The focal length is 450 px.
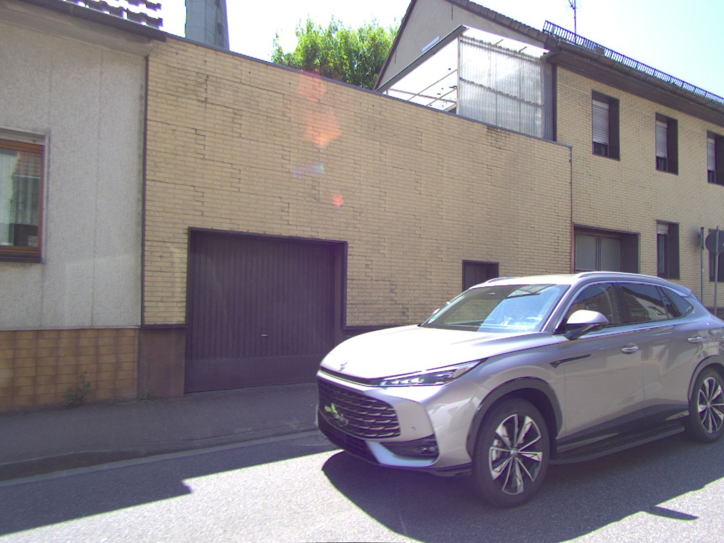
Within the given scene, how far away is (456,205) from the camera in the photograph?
8202 mm

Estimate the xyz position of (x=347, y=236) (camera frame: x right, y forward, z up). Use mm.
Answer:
(-238, 7004, 531)

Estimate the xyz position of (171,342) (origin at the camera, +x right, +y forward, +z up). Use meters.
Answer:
(-2.48, 5.75, -0.88)

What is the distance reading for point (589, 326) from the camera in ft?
12.4

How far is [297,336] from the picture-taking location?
22.6 ft

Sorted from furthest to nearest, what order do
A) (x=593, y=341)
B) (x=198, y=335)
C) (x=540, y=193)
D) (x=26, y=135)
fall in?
(x=540, y=193), (x=198, y=335), (x=26, y=135), (x=593, y=341)

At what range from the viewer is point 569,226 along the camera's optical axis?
10201 millimetres

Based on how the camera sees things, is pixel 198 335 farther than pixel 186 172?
Yes

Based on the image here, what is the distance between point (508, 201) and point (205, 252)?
19.2ft

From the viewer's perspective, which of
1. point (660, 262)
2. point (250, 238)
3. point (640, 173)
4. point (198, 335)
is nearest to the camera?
point (198, 335)

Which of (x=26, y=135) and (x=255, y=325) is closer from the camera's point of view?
(x=26, y=135)

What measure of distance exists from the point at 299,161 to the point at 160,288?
8.60 feet

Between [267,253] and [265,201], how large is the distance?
2.62ft

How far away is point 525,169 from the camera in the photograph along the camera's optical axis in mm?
9120

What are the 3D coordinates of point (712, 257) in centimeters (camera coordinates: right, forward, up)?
(1001, 1292, 39)

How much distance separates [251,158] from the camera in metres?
6.26

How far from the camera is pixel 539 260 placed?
30.5ft

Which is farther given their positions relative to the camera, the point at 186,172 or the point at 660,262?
the point at 660,262

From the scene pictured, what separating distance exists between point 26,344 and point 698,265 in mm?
15424

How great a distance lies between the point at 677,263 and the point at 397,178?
30.6 feet

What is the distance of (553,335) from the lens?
3499 mm

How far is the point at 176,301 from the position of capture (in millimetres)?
5698

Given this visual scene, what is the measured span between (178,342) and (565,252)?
7909 millimetres
